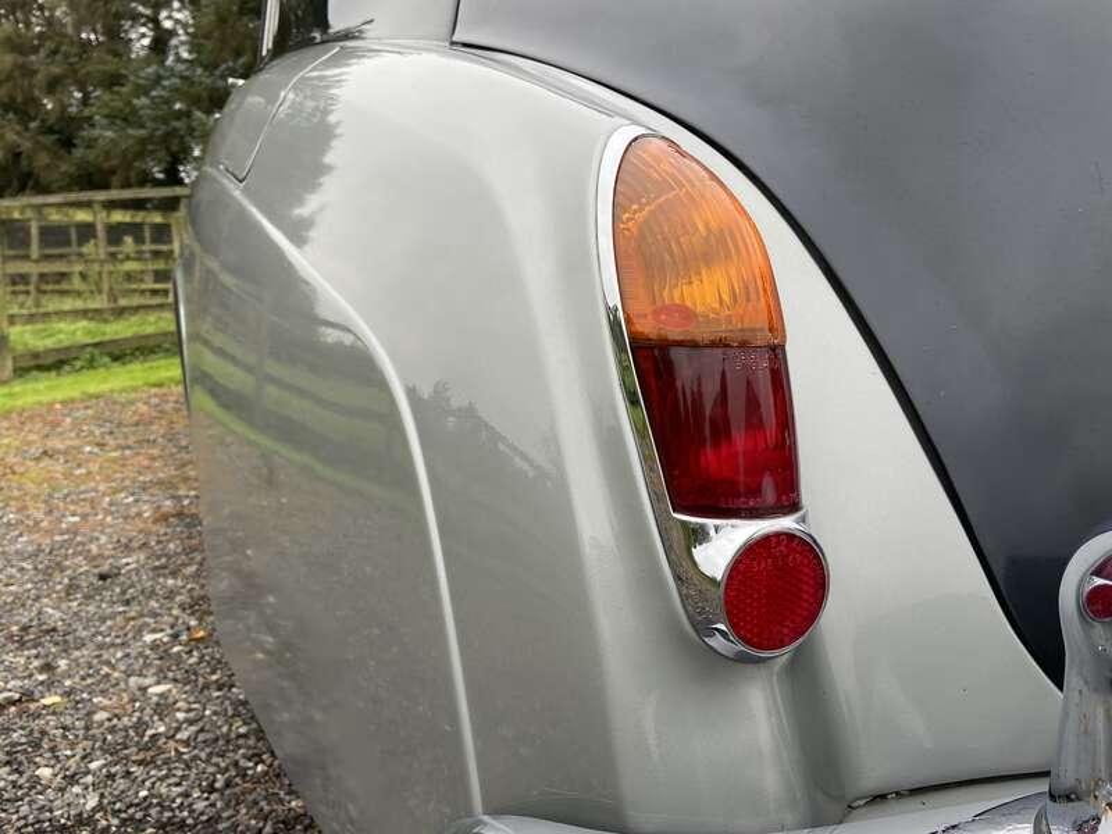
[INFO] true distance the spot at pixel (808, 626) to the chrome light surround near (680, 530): 3.3 inches
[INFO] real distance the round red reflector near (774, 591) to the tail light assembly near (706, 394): 4.3 inches
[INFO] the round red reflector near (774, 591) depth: 33.6 inches
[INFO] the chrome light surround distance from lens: 33.6 inches
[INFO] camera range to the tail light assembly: 33.9 inches
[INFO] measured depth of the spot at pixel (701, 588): 33.4 inches
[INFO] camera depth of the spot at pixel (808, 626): 33.9 inches
